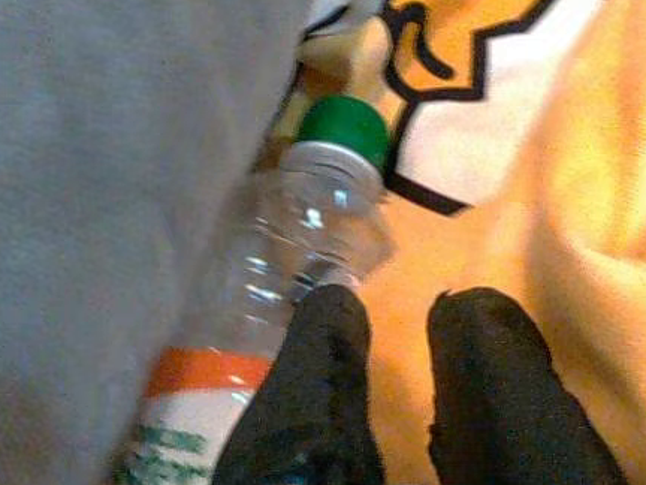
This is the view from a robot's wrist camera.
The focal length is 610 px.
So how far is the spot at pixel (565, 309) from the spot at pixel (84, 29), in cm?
8.8 centimeters or so.
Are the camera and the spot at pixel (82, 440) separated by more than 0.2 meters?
no
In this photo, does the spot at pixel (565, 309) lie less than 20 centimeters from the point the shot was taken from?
yes
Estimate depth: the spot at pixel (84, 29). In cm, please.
Estimated at 9.9 centimeters.
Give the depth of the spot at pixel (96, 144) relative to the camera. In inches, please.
Approximately 4.0 inches.
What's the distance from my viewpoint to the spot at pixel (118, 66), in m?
0.104 meters or so.
